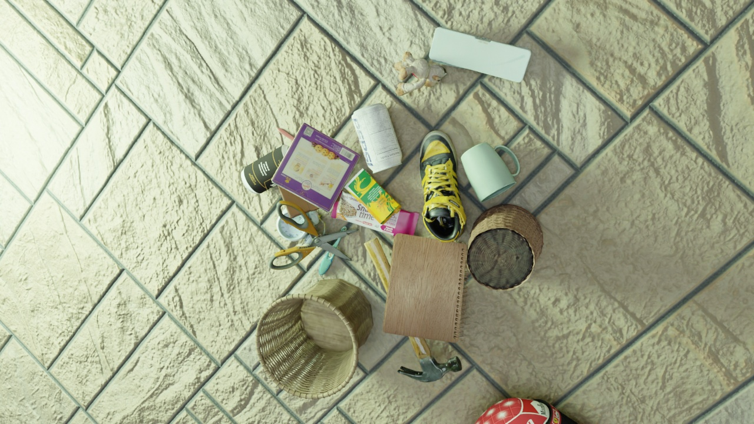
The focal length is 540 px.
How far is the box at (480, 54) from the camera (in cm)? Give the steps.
Endpoints: (431, 42), (527, 67)
Real size ~ 20.0 cm
Apparent size = sqrt((527 - 431)**2 + (67 - 42)**2) = 99 px
Distance from the camera = focal length * real size / apparent size = 540 * 20.0 / 99 = 109.1 cm
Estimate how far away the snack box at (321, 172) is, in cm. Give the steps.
Endpoints: (333, 139), (302, 198)
Real size ~ 14.7 cm
Apparent size = sqrt((333 - 302)**2 + (198 - 139)**2) = 67 px
Distance from the camera = focal length * real size / apparent size = 540 * 14.7 / 67 = 118.5 cm
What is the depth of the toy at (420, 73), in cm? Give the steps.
Endpoints: (395, 70), (446, 70)
Real size ~ 10.4 cm
Apparent size = 446 - 395 = 51 px
Distance from the camera = focal length * real size / apparent size = 540 * 10.4 / 51 = 110.1 cm
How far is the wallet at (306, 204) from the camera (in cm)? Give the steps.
Endpoints: (276, 187), (334, 204)
Real size ~ 13.6 cm
Apparent size = sqrt((334 - 276)**2 + (204 - 187)**2) = 60 px
Distance from the camera = focal length * real size / apparent size = 540 * 13.6 / 60 = 122.4 cm
